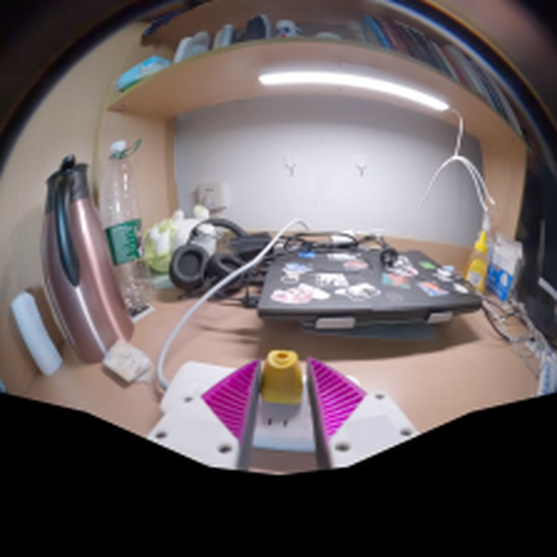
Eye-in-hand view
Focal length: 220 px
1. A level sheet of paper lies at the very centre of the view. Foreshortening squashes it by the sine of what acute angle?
Around 25°
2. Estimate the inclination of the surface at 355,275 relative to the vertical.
Around 90°
